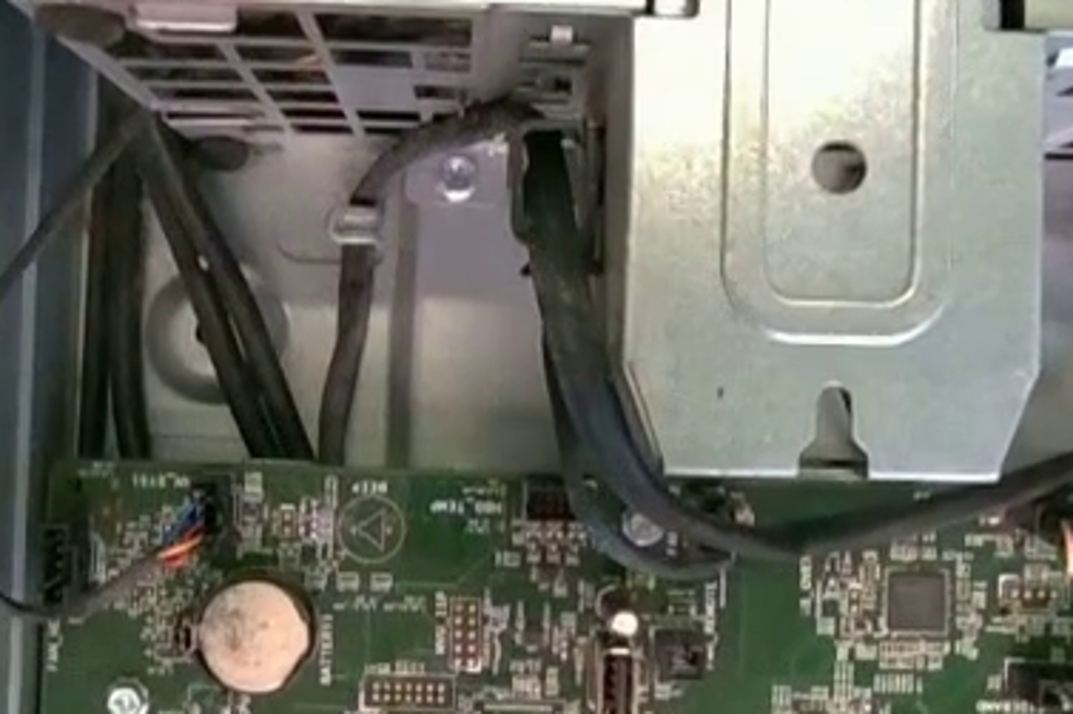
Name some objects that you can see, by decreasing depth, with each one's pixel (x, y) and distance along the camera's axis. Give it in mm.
black cable: [120, 194], 222 mm
silver screw: [456, 174], 221 mm
black cable: [231, 328], 219 mm
black cable: [485, 120], 179 mm

